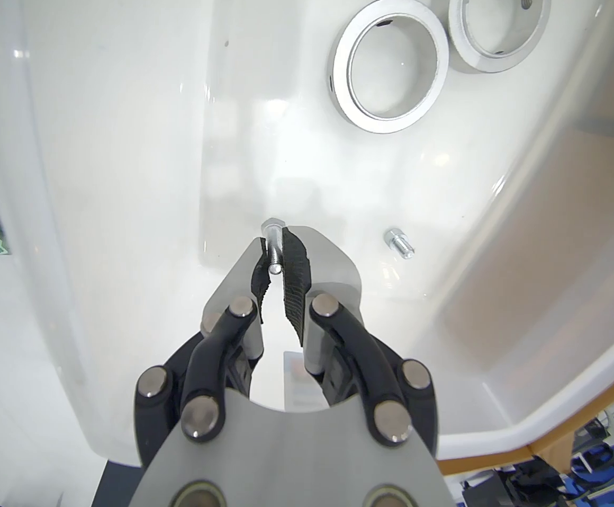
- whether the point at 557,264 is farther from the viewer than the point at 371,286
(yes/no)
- no
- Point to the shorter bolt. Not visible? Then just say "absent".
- 398,242
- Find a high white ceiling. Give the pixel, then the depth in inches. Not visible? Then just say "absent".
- absent
